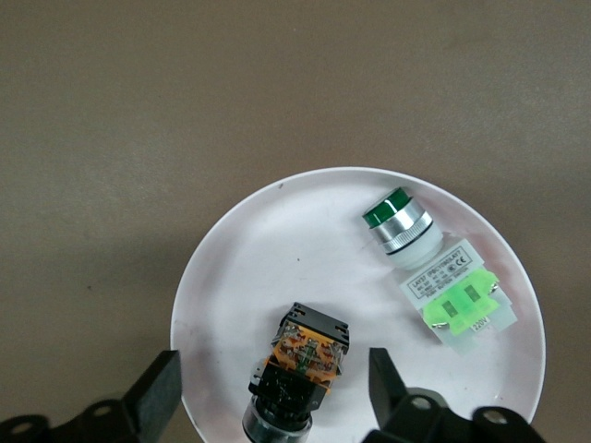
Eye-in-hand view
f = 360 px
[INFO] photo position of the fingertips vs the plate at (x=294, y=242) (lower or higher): lower
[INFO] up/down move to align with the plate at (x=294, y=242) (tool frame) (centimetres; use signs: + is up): +5.1
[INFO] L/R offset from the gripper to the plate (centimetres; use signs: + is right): +0.8
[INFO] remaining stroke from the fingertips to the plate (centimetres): 3.3
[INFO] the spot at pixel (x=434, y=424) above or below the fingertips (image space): below
